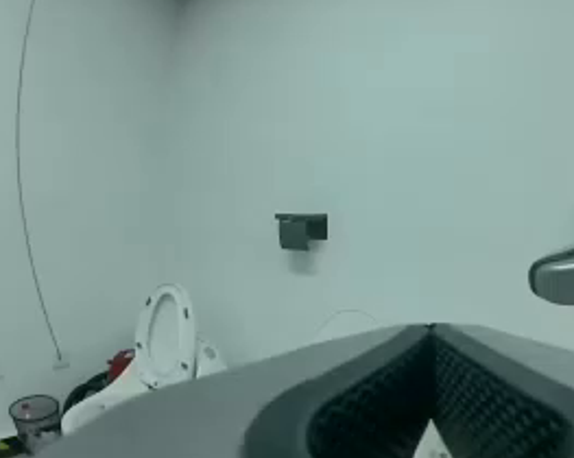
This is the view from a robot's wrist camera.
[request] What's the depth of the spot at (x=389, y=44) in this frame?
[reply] 1.106 m.
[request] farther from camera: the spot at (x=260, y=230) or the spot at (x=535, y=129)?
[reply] The spot at (x=260, y=230).
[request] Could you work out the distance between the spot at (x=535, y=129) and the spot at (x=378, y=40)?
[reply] 0.720 m.
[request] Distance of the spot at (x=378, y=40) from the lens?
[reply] 1.135 m.
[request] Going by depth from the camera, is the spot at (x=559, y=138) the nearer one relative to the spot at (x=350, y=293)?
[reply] Yes.
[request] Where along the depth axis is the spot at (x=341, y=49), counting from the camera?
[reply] 1.245 m.
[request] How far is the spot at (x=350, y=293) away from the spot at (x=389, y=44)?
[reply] 0.983 m.
